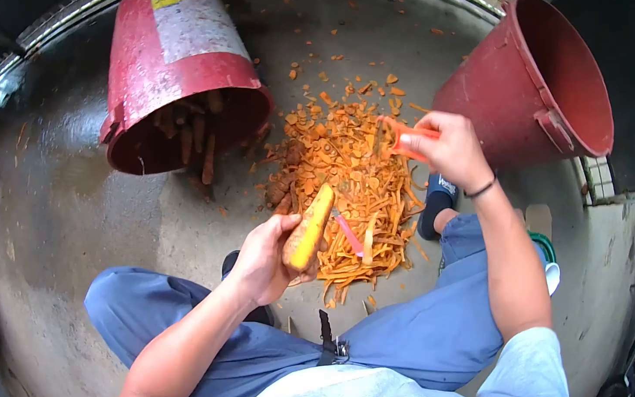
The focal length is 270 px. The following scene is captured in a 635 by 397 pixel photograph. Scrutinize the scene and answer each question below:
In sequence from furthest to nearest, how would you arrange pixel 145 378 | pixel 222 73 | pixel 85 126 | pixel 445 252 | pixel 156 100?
pixel 85 126 → pixel 445 252 → pixel 222 73 → pixel 156 100 → pixel 145 378

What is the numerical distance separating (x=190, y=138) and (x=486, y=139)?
33.45 inches

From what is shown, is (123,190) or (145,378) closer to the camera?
(145,378)

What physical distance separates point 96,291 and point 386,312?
489 millimetres

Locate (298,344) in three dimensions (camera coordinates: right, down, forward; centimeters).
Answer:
(-3.3, 26.4, 43.0)

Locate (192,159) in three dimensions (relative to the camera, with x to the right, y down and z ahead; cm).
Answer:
(-38.6, -11.9, 75.5)

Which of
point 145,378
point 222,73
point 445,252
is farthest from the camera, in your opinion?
point 445,252

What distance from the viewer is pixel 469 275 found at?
397mm

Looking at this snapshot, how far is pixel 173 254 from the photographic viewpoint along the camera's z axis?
0.776m

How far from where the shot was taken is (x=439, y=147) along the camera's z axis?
0.310 m

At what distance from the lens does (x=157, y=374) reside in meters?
0.232

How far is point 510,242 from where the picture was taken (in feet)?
0.892

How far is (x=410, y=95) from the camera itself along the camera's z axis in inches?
33.67

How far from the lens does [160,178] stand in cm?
77.3

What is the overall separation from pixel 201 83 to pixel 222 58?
0.086 metres

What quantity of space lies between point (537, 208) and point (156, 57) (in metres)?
1.303

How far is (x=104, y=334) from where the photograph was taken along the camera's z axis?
25.8 centimetres

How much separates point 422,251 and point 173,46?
902 mm

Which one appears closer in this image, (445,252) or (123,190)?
(445,252)

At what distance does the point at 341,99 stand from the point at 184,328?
780mm

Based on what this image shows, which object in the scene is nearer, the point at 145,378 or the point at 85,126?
the point at 145,378

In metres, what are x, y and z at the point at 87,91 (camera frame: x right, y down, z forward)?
(-1.062, -0.493, 0.815)

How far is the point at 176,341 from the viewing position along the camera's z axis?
255mm
